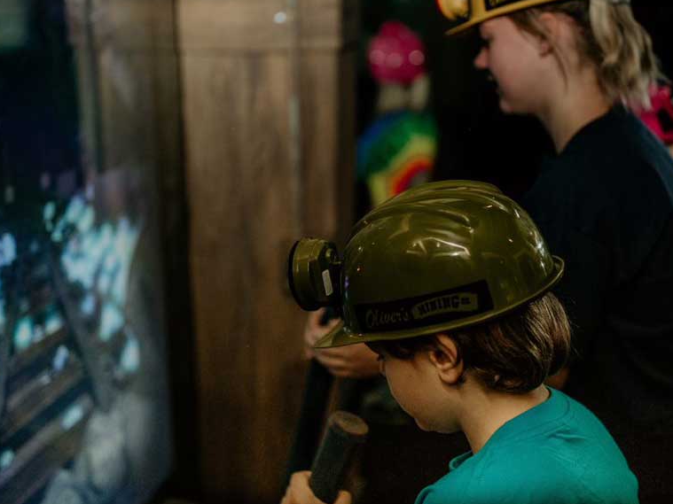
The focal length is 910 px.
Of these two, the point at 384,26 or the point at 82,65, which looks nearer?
the point at 82,65

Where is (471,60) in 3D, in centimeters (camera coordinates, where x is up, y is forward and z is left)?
(79, 378, -56)

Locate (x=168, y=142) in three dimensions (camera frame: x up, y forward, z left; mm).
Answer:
(396, 3286, 604)

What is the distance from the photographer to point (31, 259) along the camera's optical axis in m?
2.46

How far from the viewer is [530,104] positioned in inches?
91.2

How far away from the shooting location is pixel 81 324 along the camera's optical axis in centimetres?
277

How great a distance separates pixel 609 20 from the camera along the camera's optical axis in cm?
225

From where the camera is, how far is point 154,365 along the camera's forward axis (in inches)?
132

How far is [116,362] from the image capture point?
3.04m

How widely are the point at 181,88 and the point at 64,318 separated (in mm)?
1025

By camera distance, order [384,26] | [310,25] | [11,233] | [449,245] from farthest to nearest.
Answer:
[384,26], [310,25], [11,233], [449,245]

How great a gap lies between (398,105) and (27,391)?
100 inches

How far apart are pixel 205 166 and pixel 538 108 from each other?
56.6 inches

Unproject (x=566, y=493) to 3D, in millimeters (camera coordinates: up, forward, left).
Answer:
(-366, 1388, -347)

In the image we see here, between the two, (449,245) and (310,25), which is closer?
(449,245)

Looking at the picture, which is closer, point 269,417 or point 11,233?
point 11,233

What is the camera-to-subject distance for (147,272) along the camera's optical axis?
323 cm

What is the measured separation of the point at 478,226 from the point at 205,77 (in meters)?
2.03

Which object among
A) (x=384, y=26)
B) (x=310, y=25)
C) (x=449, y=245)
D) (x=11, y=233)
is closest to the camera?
(x=449, y=245)

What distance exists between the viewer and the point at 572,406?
1.57 m

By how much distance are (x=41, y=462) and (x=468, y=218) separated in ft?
5.56

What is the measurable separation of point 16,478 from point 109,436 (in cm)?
56

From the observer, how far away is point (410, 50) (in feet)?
14.5
